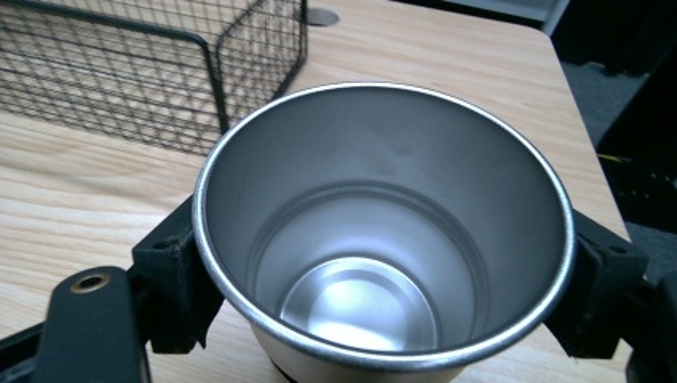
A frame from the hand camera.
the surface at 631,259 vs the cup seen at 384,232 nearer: surface at 631,259
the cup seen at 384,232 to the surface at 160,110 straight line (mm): 191
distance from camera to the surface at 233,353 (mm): 139
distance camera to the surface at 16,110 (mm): 224
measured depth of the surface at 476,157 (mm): 94
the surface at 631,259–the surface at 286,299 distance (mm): 92
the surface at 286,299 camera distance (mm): 117
